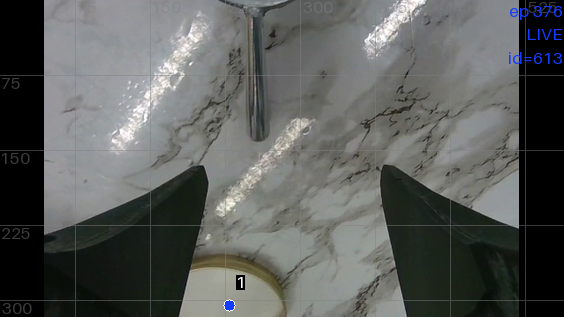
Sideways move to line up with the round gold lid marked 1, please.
Left 4.7 centimeters
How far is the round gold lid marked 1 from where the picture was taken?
23.6 centimeters
